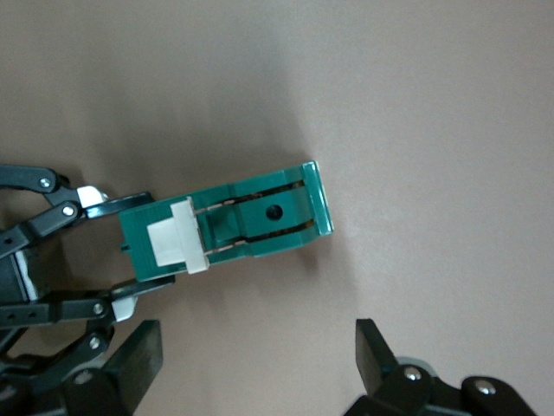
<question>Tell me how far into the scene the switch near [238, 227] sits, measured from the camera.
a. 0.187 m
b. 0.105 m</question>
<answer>a</answer>
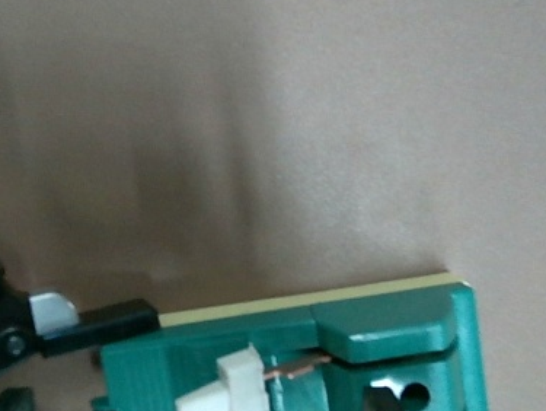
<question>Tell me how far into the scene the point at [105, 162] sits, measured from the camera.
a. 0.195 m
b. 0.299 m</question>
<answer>a</answer>
